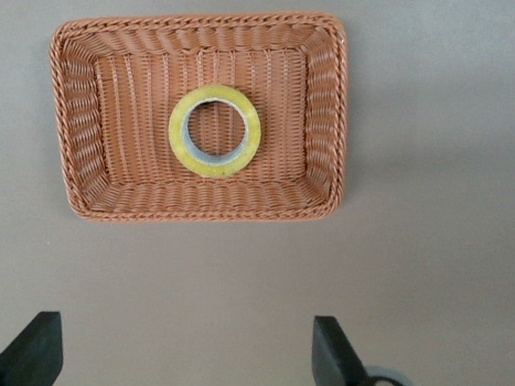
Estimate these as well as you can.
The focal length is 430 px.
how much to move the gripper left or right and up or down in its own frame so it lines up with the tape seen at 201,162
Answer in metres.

0.008 m to the left, then 0.049 m up

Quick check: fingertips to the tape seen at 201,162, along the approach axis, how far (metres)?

~0.373 m

